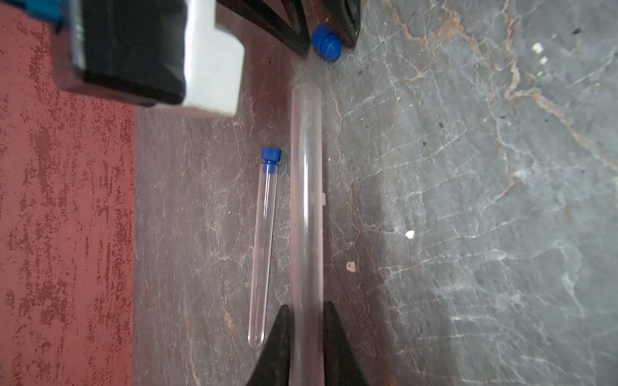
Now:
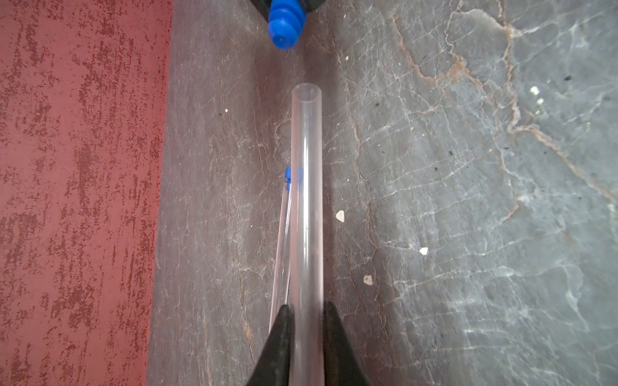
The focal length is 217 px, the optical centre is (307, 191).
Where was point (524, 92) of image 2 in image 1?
[525, 50]
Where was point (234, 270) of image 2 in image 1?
[213, 259]
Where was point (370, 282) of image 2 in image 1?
[353, 269]
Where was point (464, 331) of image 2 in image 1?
[452, 318]
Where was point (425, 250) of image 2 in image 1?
[411, 233]
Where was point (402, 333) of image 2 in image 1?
[387, 322]
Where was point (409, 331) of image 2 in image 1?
[394, 319]
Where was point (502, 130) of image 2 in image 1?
[499, 96]
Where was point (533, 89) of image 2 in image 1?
[536, 46]
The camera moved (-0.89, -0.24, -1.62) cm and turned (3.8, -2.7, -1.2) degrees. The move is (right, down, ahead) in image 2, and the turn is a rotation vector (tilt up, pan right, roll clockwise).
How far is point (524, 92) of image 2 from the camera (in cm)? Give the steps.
Same point in image 1: (525, 50)
Lens distortion: small, but non-square pixels can throw off triangulation
Depth by eye ≈ 11.2 cm
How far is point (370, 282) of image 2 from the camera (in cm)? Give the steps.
Same point in image 1: (353, 269)
Lens distortion: small
Corrected for the turn = (353, 269) rotated by (-3.8, 2.7, 1.2) degrees = (363, 288)
Disparity in x = 363 - 370 = -7 px, too small to triangulate
Depth by eye ≈ 15.6 cm
